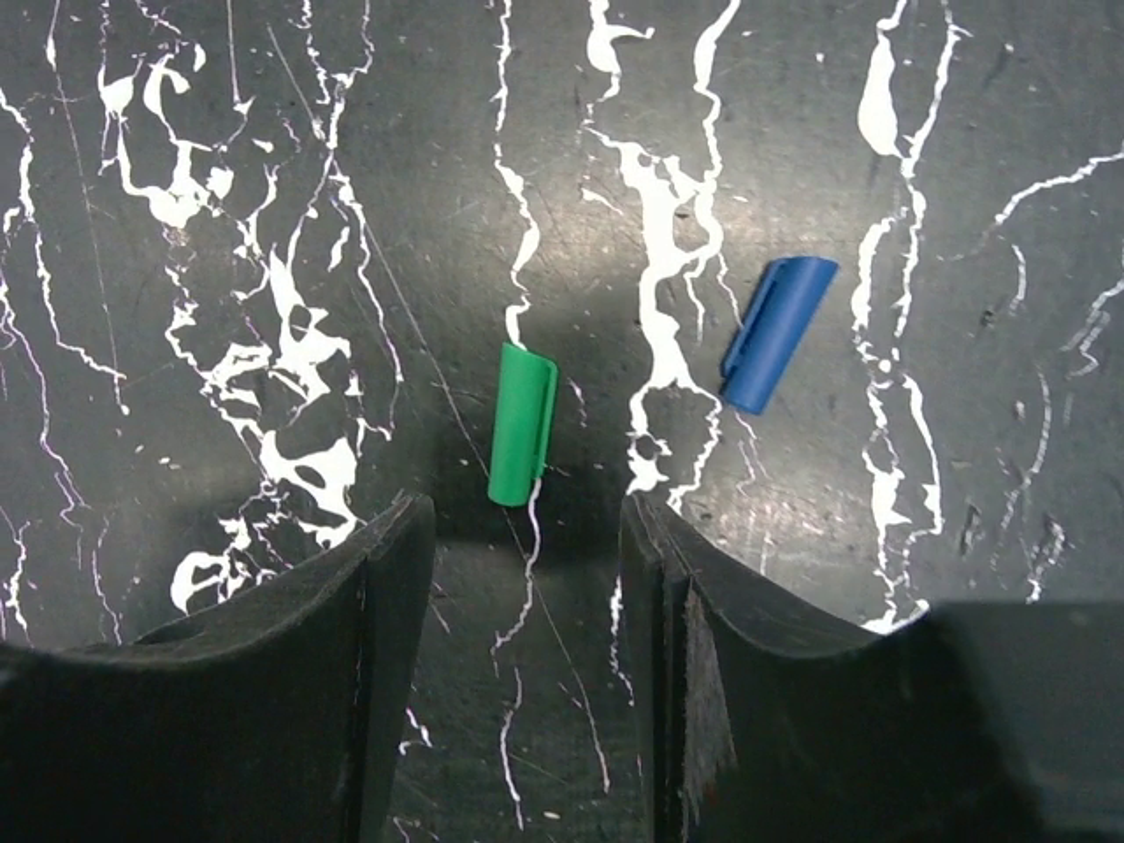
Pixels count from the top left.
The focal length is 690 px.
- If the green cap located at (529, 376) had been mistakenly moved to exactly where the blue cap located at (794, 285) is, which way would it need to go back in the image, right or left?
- left
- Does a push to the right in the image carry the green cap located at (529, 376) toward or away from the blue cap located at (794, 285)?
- toward
